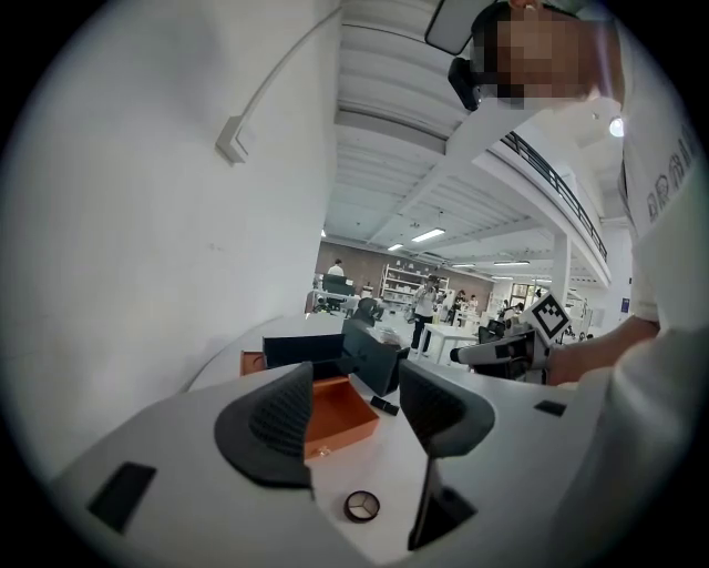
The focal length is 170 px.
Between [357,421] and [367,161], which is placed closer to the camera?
[357,421]

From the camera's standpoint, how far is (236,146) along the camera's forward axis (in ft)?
0.861

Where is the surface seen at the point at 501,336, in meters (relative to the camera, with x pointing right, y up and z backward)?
(1.788, -0.664, -1.605)

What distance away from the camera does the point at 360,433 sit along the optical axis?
0.254m

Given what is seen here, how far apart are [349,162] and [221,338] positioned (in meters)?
2.409

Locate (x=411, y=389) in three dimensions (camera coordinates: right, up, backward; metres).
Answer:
(0.031, -0.058, -0.079)

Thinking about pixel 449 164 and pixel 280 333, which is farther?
pixel 449 164

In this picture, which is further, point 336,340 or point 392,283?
point 392,283

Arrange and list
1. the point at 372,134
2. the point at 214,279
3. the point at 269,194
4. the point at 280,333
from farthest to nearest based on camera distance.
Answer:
1. the point at 372,134
2. the point at 280,333
3. the point at 269,194
4. the point at 214,279

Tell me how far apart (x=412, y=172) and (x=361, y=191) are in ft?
3.456

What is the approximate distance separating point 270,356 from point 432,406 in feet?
1.415

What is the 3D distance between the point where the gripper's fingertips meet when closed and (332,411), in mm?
333

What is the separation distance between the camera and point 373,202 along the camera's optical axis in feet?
10.104

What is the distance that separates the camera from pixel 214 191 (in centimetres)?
29.1

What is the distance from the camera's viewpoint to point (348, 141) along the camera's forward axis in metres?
1.587

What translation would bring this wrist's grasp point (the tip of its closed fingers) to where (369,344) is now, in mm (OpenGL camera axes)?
(34, -127, -357)

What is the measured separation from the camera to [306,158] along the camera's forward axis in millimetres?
840

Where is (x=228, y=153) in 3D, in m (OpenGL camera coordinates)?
(-0.289, 0.296, -0.271)

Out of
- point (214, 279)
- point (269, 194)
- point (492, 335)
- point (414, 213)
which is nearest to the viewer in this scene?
point (214, 279)

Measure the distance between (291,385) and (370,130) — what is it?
1.800m

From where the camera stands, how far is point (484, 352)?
196 millimetres

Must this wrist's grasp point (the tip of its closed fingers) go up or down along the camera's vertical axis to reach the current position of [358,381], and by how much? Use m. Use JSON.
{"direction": "down", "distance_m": 0.249}

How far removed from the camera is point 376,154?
1747mm

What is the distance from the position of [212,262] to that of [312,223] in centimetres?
128.9

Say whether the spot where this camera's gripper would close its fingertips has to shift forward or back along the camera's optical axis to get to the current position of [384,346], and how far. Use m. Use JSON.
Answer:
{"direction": "forward", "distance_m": 0.314}

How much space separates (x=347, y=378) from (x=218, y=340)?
1.332ft

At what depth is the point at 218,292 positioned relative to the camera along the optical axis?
39.8cm
